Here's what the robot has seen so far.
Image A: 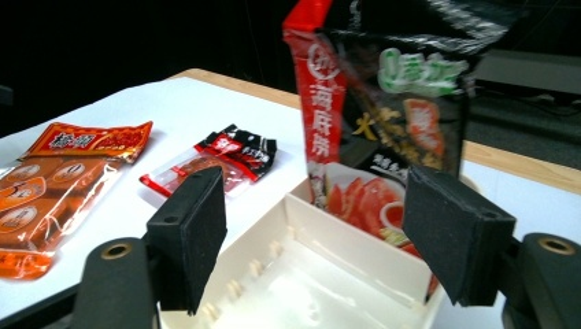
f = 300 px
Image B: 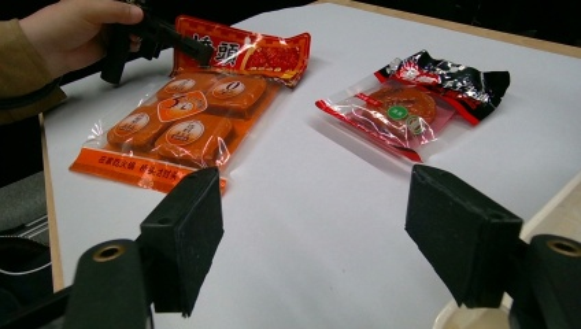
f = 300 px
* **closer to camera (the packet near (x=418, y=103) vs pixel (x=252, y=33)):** The packet near (x=418, y=103).
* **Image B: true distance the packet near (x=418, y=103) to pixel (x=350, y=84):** 0.098 meters.
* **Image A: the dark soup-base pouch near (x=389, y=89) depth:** 0.151 meters.
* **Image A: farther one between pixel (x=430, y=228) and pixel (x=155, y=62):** Pixel (x=155, y=62).
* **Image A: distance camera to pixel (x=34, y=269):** 0.288 meters.
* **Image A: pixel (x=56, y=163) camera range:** 0.406 meters.
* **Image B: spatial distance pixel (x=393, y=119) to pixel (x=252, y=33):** 0.237 meters.
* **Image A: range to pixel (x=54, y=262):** 0.298 meters.
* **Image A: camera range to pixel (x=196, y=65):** 1.519 meters.
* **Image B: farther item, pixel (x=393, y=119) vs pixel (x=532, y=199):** Pixel (x=393, y=119).
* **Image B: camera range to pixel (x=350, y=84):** 0.341 meters.
